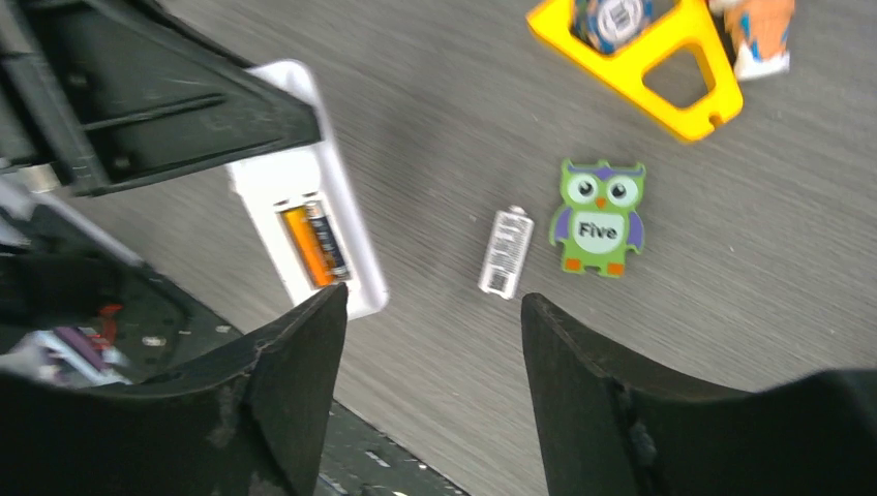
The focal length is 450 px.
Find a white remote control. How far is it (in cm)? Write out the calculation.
Position in the image: (300, 191)
Opposite edges: (248, 214), (348, 178)
Apparent size = √((348 − 248)² + (214 − 178)²) = 106 px
True size ≈ 5.0 cm
Distance = focal length × true size / apparent size = 450 × 5.0 / 106 = 21.2 cm
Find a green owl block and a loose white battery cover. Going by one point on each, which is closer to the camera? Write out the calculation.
Green owl block: pixel (599, 214), depth ≈ 27.1 cm
Loose white battery cover: pixel (506, 251), depth ≈ 30.0 cm
Compare the depths: 27.1 < 30.0
Closer: green owl block
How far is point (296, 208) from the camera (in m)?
0.210
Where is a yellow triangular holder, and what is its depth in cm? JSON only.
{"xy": [662, 93], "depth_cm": 27.6}
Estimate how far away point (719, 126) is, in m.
0.268
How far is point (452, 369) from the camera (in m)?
0.318
